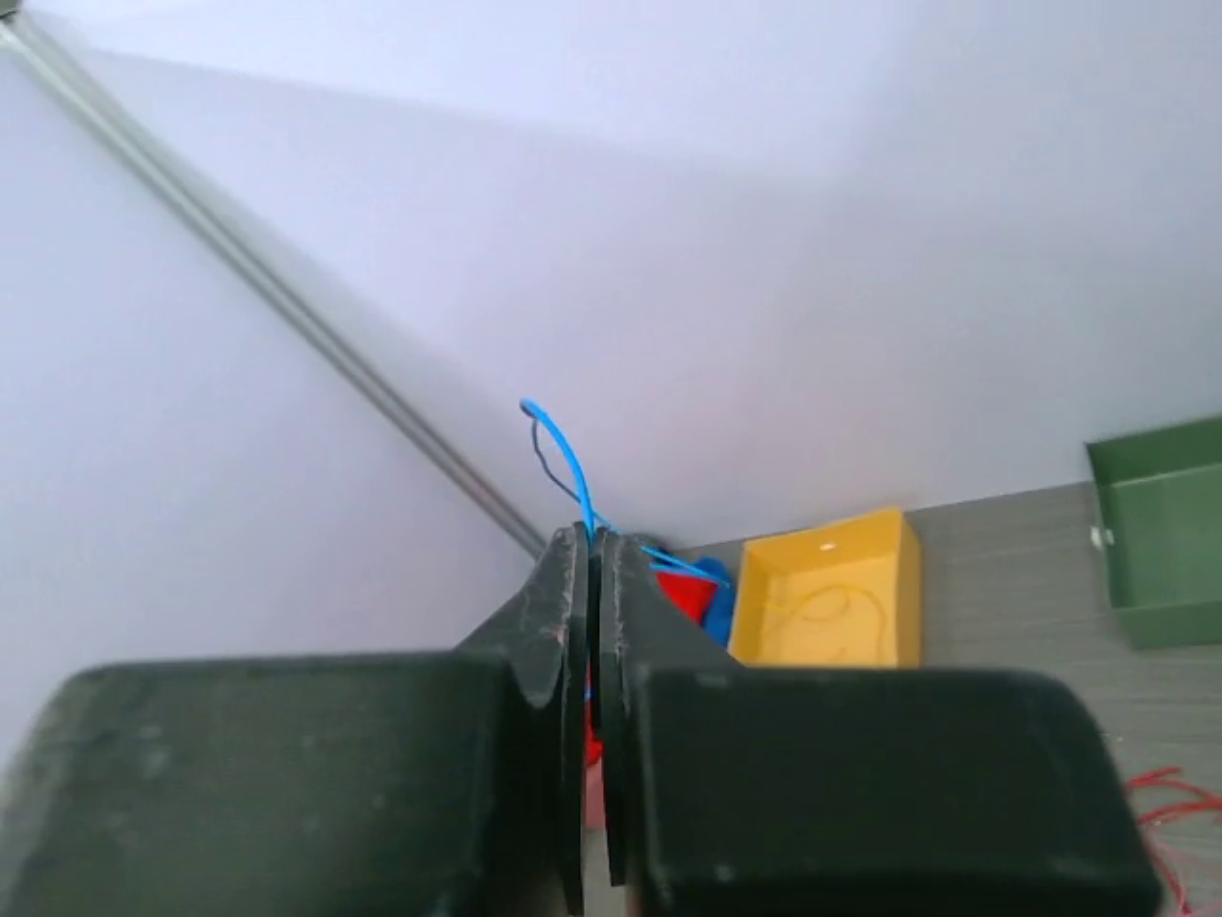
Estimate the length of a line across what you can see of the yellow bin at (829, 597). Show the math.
Real size ~ 19.2 cm
Opposite edges: (739, 587), (919, 587)
Apparent size = 919 - 739 = 180 px
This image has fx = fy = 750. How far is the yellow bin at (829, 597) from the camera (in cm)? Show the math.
Distance = focal length * real size / apparent size = 750 * 19.2 / 180 = 80.0 cm
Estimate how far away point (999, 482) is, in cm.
76.2
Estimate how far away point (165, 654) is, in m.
0.754
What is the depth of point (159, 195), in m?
0.839
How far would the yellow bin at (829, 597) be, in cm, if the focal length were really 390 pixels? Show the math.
Distance = focal length * real size / apparent size = 390 * 19.2 / 180 = 41.6 cm
